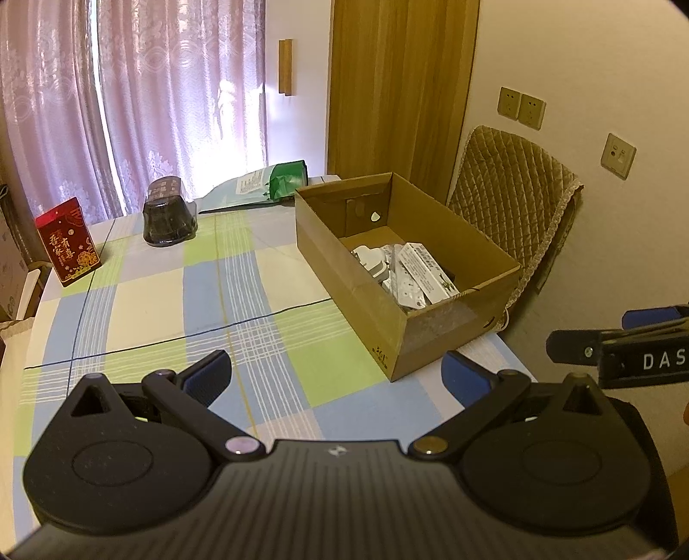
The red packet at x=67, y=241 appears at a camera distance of 0.464 metres.
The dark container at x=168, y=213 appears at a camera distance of 0.598 metres.
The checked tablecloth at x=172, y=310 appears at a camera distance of 0.484 metres.
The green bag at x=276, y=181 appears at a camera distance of 0.726 metres.
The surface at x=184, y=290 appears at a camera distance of 0.522 metres.
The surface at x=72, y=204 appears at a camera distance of 0.448 metres.
